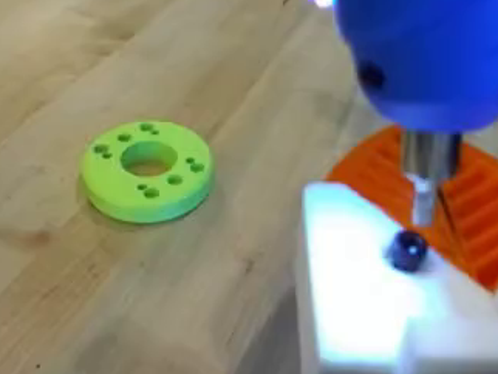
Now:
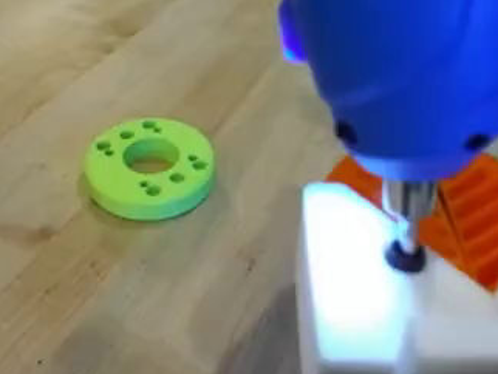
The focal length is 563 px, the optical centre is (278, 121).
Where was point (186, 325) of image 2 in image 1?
[184, 327]
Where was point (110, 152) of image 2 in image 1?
[108, 155]
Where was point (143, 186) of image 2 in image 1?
[140, 188]
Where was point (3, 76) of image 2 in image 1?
[1, 79]
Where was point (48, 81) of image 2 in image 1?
[46, 84]
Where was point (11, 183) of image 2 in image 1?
[9, 186]
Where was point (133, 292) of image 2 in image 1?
[132, 295]
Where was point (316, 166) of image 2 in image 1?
[313, 168]
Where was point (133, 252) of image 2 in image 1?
[132, 255]
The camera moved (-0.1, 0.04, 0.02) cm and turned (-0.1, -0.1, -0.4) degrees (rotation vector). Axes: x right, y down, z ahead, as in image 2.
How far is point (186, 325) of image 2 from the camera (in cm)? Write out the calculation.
Same point in image 1: (184, 327)
Lens distortion: small
Corrected for the turn = (184, 327) rotated by (0.1, 0.1, 0.4) degrees = (184, 325)
Shift in x = 184 - 186 = -2 px, too small to triangulate
Depth ~ 31.1 cm
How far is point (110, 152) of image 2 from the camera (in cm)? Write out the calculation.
Same point in image 1: (108, 155)
Lens distortion: small
Corrected for the turn = (108, 155) rotated by (0.1, 0.1, 0.4) degrees = (109, 153)
Shift in x = 109 - 110 = -1 px, too small to triangulate
Depth ~ 38.9 cm
